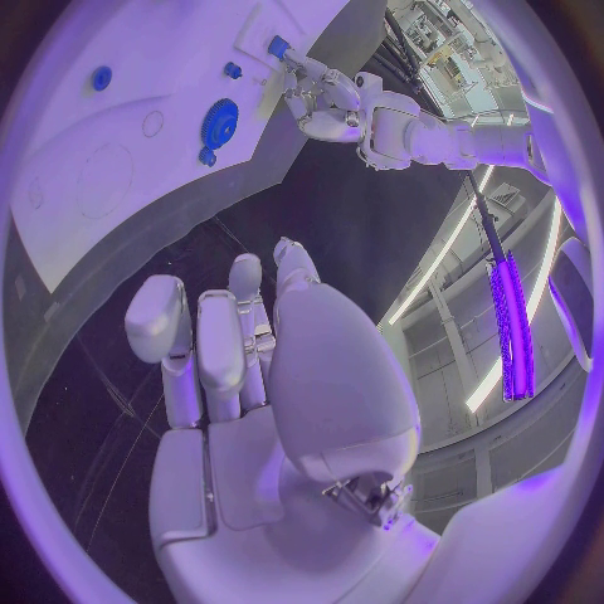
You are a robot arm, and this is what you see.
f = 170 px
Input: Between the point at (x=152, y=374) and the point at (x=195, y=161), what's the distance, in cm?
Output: Approximately 63.2 centimetres.
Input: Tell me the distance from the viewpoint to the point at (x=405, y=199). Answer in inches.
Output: Approximately 29.4 inches.
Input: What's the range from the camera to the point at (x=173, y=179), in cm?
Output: Approximately 17.0 centimetres.
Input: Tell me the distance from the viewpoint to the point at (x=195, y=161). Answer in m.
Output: Approximately 0.188 metres.
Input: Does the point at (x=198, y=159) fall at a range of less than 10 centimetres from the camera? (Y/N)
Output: N.
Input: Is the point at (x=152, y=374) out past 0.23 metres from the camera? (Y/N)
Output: Y.
